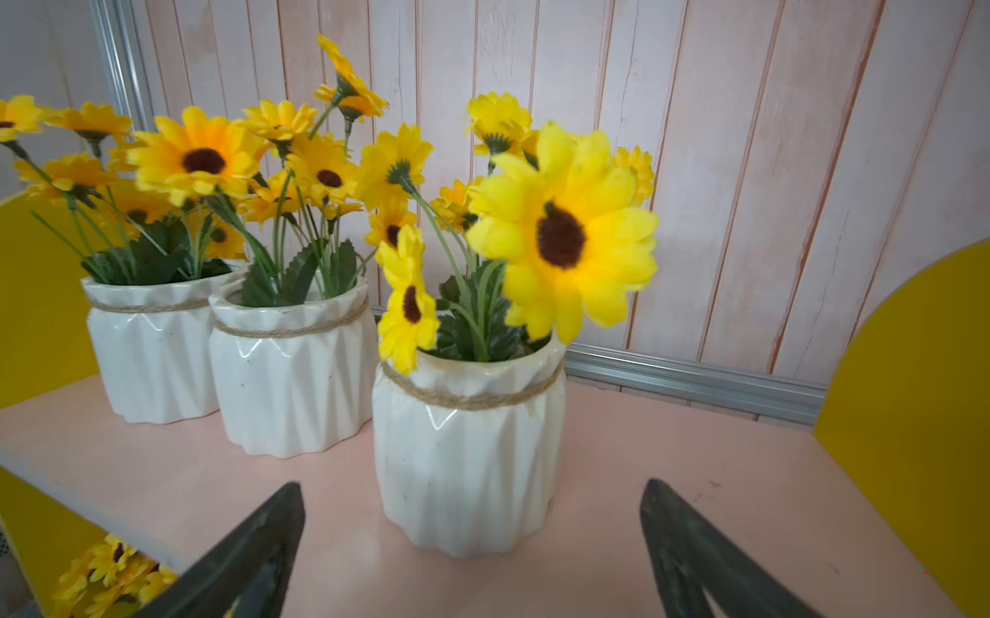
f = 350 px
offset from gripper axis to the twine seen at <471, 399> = left: 0.3 cm / up: 0.3 cm
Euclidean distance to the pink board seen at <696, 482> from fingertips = 16.8 cm
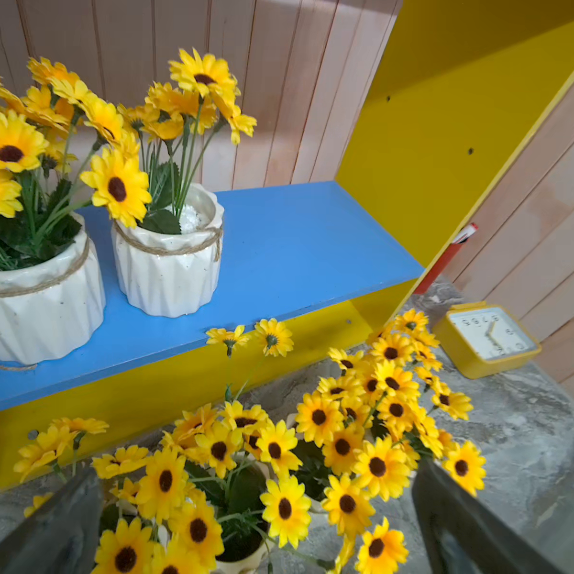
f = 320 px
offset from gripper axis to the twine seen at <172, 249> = left: 6.1 cm / up: 0.9 cm
